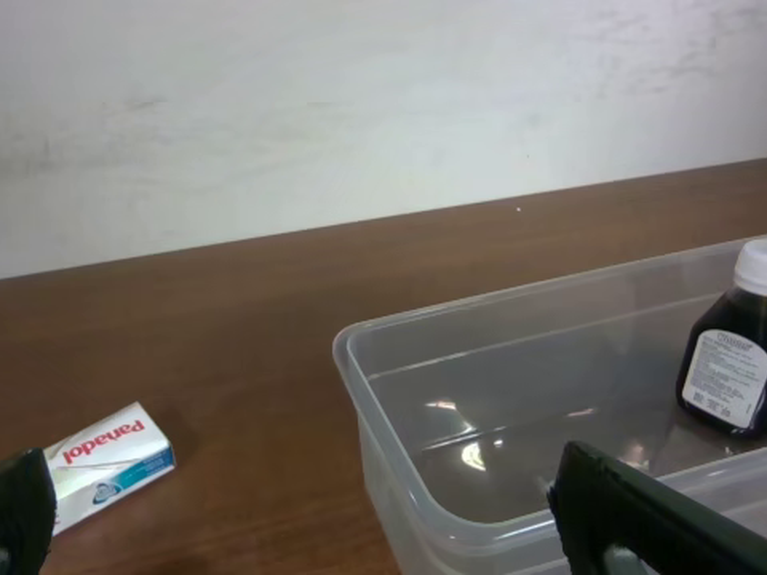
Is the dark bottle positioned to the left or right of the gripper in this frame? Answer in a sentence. To line up with the dark bottle, the gripper must shift right.
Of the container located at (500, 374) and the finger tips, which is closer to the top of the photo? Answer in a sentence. The container located at (500, 374) is closer to the top edge than the finger tips.
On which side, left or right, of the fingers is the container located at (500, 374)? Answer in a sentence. Relative to the end effector, the container located at (500, 374) falls on the right.
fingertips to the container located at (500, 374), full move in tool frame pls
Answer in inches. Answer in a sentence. In the gripper's frame, the offset from the fingertips to the container located at (500, 374) is 4.4in right, 4.1in down and 7.0in forward.
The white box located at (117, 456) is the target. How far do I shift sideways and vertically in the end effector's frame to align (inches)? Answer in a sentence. The sideways and vertical offset from the gripper's axis to the white box located at (117, 456) is 4.3in left and 5.8in down.
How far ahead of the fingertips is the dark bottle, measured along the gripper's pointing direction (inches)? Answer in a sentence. Projected onto the approach axis, the distance from the fingertips to the dark bottle comes to 6.3in.
